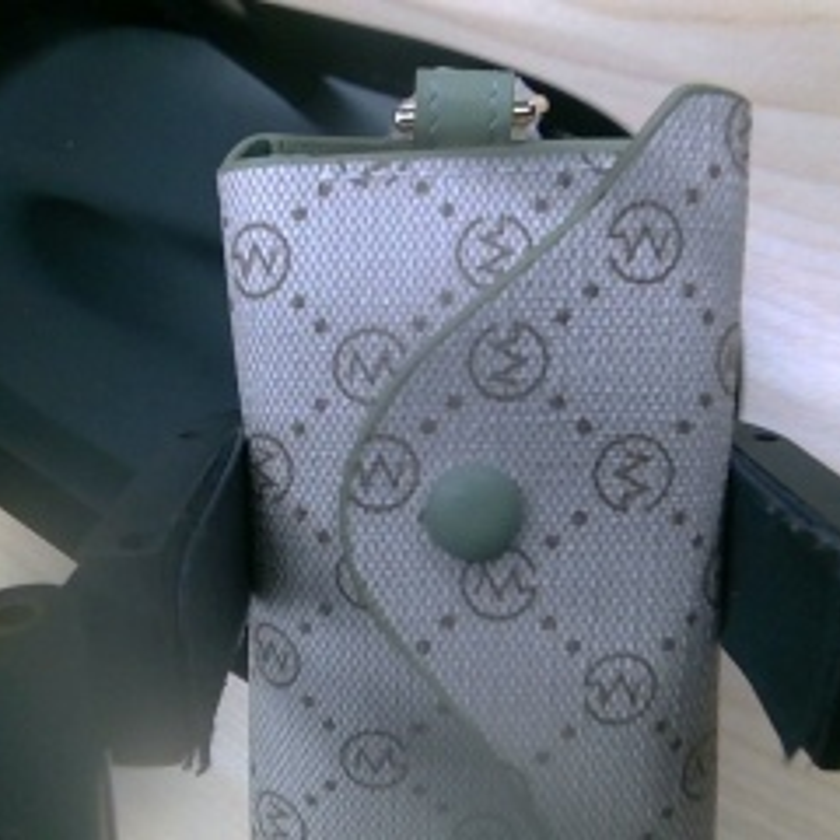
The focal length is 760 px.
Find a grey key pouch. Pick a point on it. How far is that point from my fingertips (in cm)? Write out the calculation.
Where the fingertips would meet: at (460, 478), depth ≈ 11.2 cm
Grey key pouch: at (488, 278), depth ≈ 7.8 cm
Forward = object depth - fingertip depth = 7.8 - 11.2 = -3.4 cm
Right of the fingertips ≈ 0.0 cm
Down from the fingertips ≈ -2.3 cm
Straight-line distance = √(forward² + right² + down²) = √((-3.4)² + 0.0² + (-2.3)²) = 4.1 cm
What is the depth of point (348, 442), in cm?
8.3
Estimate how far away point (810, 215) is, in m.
0.166
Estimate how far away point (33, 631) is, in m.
0.064
